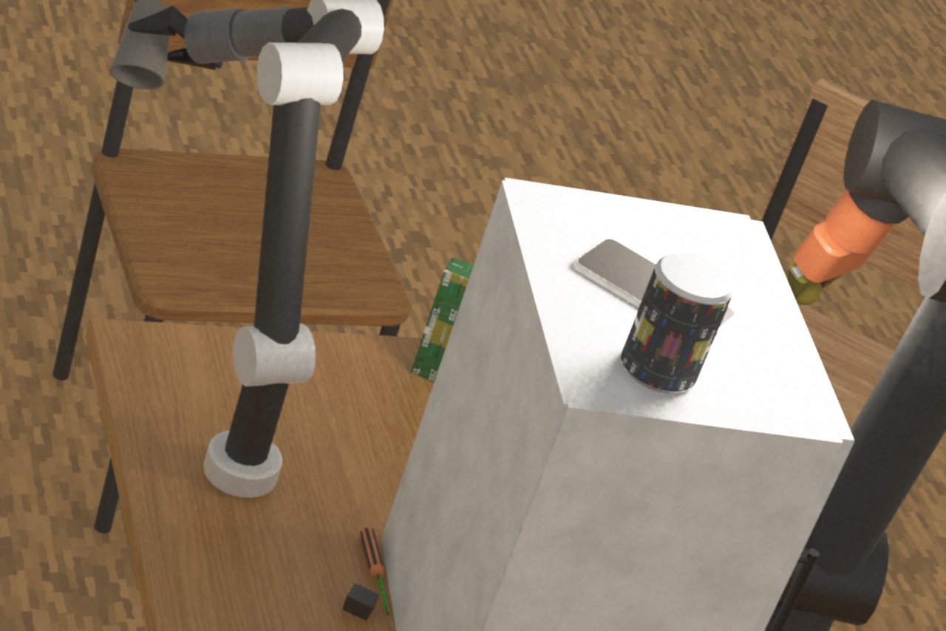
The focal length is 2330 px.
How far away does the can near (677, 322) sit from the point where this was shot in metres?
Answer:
The can near (677, 322) sits about 2.06 m away.
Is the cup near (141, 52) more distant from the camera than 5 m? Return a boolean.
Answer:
false
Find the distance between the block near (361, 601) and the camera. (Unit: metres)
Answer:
Somewhere near 2.48 m.
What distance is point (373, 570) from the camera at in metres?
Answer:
Roughly 2.54 m from the viewpoint.
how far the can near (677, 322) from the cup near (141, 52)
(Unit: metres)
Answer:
About 0.97 m.
